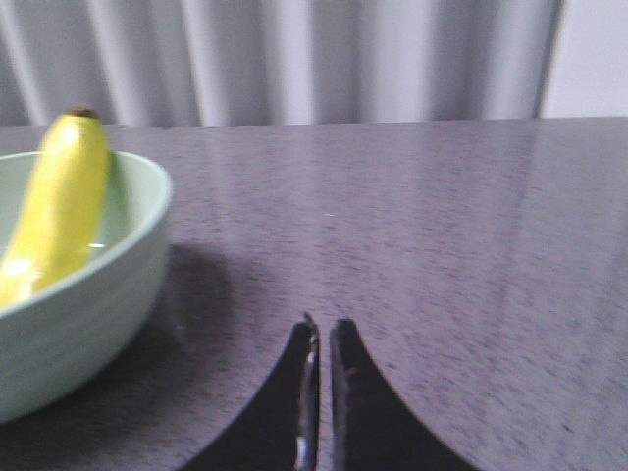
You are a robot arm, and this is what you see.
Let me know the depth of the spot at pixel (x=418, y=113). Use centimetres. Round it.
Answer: 63 centimetres
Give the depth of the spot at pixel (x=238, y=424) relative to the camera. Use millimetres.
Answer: 74 millimetres
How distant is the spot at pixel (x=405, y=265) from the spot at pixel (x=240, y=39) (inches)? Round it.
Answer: 16 inches
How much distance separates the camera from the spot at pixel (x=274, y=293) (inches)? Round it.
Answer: 13 inches
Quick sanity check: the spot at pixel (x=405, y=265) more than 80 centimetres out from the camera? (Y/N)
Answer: N
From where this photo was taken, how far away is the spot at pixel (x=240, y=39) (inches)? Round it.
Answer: 24 inches
